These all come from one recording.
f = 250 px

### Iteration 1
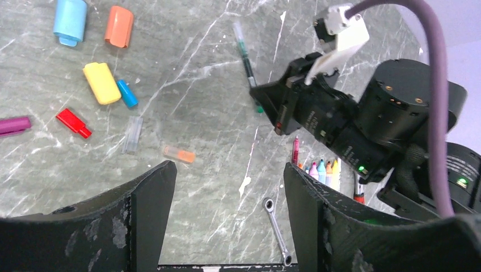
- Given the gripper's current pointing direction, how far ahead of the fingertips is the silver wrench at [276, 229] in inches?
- Approximately 2.5 inches.

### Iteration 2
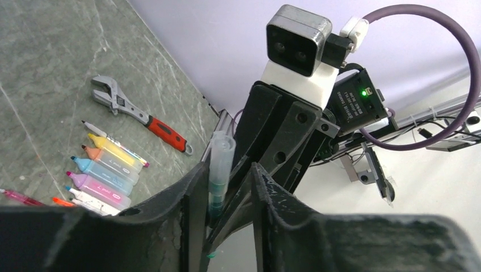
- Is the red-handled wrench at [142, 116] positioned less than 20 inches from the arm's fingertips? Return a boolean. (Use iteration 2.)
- True
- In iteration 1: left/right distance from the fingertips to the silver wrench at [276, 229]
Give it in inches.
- Roughly 2.7 inches to the right for the silver wrench at [276, 229].
